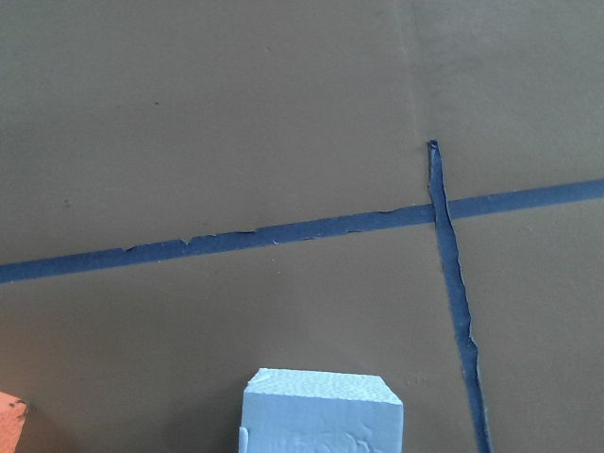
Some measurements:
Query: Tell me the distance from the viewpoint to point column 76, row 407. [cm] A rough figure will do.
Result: 22 cm
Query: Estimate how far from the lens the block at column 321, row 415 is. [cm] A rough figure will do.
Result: 16 cm
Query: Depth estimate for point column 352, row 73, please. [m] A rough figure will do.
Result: 0.24 m
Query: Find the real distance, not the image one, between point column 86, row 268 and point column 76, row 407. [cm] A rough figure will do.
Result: 7 cm
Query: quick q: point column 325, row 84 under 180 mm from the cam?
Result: no
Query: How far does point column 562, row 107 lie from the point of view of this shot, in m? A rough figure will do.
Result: 0.24 m
